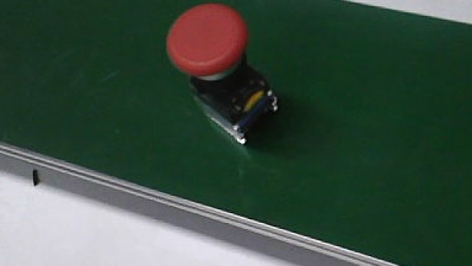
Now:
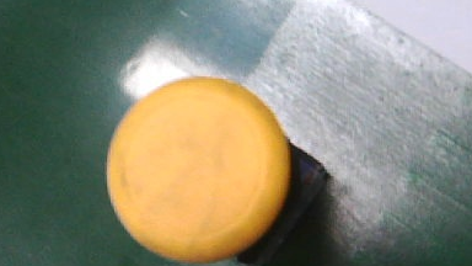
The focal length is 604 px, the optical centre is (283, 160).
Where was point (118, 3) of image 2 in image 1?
[106, 10]
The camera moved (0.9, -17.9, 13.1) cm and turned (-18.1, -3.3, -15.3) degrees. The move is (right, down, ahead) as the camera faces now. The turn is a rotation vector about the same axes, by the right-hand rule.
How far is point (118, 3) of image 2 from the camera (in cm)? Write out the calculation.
Match in image 1: (106, 10)
Lens distortion: small
Corrected for the turn = (106, 10) rotated by (18.1, 3.3, 15.3) degrees = (198, -258)
Parallax in y = -258 - 3 = -261 px
Pixels from centre = -258 - 160 = -418 px
Depth = (focal length · move down - pixels from centre · move ahead) / parallax = (604 · (-17.9) - (-418) · 13.1) / (-261) = (-10811.6 - (-5475.8)) / (-261) = -5335.8 / (-261) = 20.4 cm
